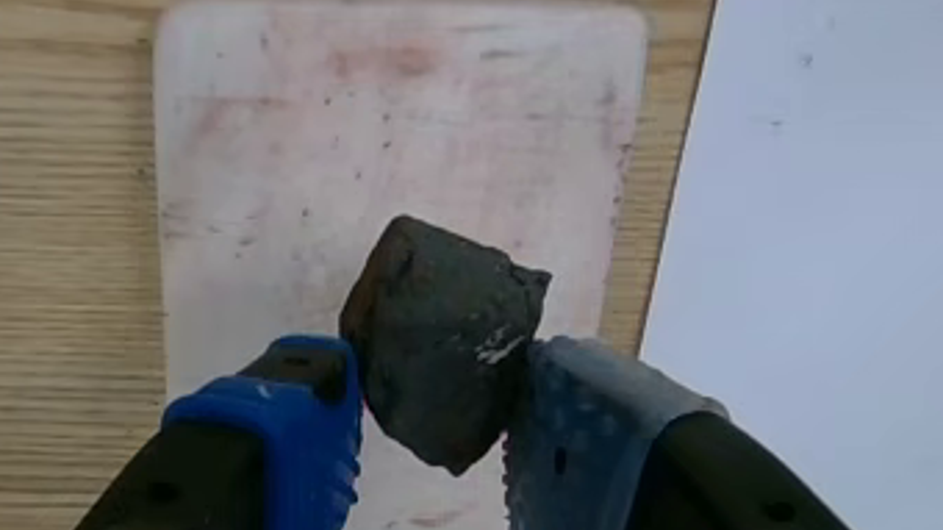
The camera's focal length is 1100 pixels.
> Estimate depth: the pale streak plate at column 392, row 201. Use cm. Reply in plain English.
The pale streak plate at column 392, row 201 has a depth from the camera of 14.2 centimeters.
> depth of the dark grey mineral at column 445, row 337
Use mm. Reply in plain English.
From the viewpoint of this photo, the dark grey mineral at column 445, row 337 is 132 millimeters away.
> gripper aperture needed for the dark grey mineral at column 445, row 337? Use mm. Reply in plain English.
From the image, the width of the dark grey mineral at column 445, row 337 is estimated at 25 millimeters.
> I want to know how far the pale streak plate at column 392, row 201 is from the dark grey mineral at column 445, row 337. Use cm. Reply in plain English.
From the pale streak plate at column 392, row 201 to the dark grey mineral at column 445, row 337 it is 2.1 centimeters.
